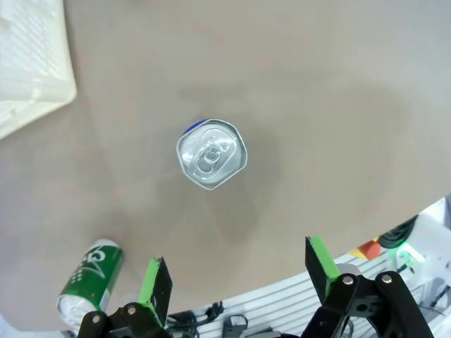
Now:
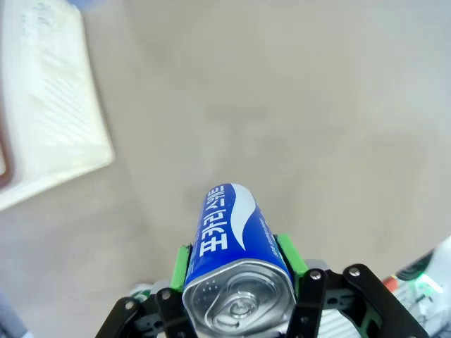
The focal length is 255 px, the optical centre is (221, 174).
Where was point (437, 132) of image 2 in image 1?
[422, 95]
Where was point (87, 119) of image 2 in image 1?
[53, 53]
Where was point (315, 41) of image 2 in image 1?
out of view
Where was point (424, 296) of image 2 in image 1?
[406, 266]
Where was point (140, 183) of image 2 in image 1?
[105, 122]
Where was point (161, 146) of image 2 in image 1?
[130, 81]
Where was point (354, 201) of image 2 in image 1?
[337, 153]
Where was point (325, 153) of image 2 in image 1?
[307, 98]
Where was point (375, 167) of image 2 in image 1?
[359, 120]
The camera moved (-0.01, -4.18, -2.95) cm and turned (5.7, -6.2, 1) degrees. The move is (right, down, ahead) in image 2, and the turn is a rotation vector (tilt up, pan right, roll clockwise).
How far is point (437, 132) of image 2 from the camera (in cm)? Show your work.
In image 1: (422, 95)
Lens distortion: too large to triangulate
Depth by eye ≈ 36.5 cm
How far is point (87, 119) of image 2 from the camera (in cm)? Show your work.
In image 1: (53, 53)
Lens distortion: too large to triangulate
Depth by eye ≈ 28.2 cm
